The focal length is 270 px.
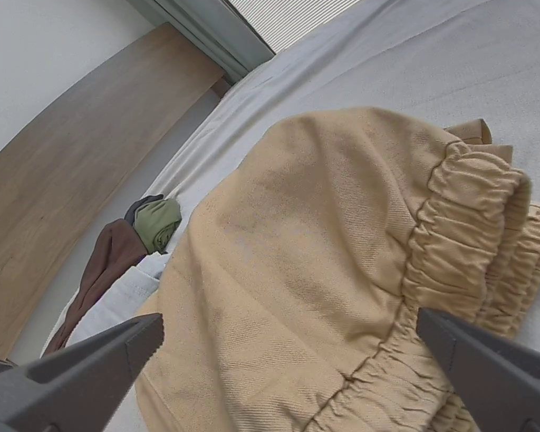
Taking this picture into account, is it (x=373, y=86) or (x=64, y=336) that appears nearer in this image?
(x=373, y=86)

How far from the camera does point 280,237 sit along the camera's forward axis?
0.137m

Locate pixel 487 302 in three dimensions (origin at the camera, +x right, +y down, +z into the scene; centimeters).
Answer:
(7.2, 3.2, 7.5)

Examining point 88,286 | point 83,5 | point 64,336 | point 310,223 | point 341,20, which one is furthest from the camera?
point 83,5

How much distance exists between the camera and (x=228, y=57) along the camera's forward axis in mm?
1119

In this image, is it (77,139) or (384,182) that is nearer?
(384,182)

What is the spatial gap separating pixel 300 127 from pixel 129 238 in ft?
1.276

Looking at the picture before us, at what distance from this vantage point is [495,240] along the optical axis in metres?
0.067

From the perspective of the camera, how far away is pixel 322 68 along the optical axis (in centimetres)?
41.8

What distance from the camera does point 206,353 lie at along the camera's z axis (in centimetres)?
13.6

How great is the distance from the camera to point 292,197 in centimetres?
14.3

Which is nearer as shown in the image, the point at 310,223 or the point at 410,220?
the point at 410,220

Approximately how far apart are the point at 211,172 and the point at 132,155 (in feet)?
2.020

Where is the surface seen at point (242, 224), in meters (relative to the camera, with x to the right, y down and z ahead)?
(-0.016, 0.005, 0.160)

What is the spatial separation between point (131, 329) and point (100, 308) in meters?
0.351

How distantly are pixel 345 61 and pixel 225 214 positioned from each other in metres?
0.331

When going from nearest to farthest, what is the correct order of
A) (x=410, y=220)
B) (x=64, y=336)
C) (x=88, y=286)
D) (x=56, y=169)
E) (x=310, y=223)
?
(x=410, y=220) < (x=310, y=223) < (x=64, y=336) < (x=88, y=286) < (x=56, y=169)

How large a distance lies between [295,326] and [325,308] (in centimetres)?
1.5

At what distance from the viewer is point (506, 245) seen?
70 millimetres

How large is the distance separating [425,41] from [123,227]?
1.755ft

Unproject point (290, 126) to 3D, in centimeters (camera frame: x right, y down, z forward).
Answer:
(1.3, -5.8, 17.2)

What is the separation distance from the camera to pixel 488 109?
12.9cm

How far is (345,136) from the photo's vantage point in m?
0.123
